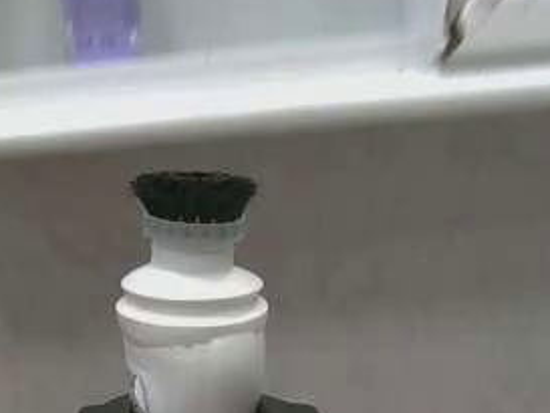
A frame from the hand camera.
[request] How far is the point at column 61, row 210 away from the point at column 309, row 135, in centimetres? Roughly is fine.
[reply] 17 centimetres.
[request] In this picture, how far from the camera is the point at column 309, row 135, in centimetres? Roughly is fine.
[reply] 53 centimetres.
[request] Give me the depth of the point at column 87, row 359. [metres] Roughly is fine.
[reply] 0.53 metres.
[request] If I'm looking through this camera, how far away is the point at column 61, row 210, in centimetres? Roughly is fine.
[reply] 52 centimetres.
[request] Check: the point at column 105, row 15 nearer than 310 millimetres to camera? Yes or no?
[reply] No.
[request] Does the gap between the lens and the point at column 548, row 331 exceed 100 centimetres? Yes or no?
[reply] No.
